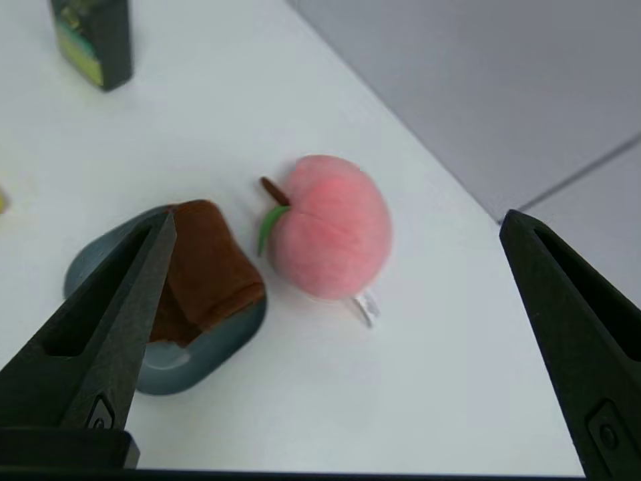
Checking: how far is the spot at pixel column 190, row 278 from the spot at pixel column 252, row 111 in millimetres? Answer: About 230 mm apart.
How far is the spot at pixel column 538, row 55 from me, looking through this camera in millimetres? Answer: It's roughly 376 mm from the lens.
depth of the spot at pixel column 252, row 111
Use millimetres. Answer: About 451 mm.
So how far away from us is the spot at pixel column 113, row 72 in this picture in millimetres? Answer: 388 mm or so.
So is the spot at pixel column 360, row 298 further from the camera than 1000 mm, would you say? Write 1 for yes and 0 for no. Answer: 0
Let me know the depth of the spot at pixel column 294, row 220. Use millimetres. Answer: Roughly 340 mm from the viewpoint.
